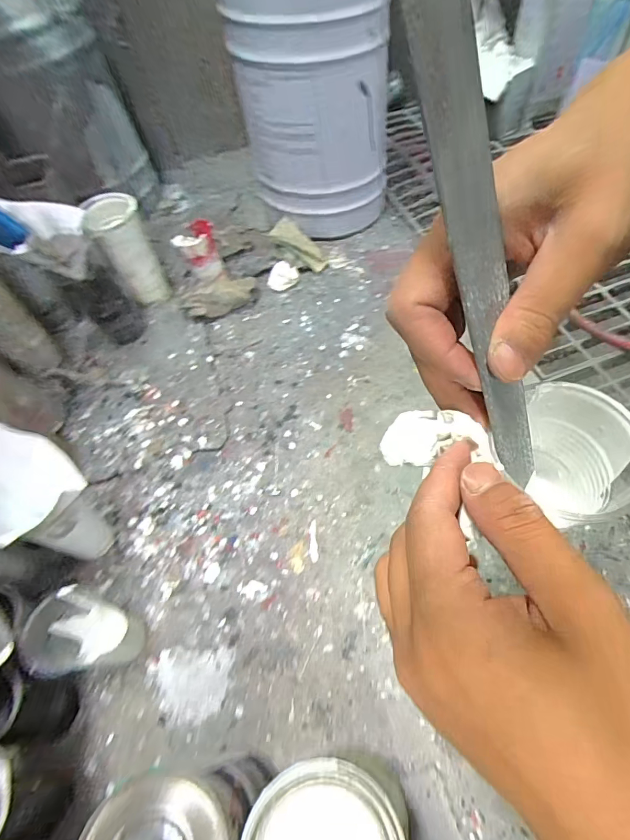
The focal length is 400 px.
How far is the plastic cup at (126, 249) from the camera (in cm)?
67.5
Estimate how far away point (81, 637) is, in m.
0.382
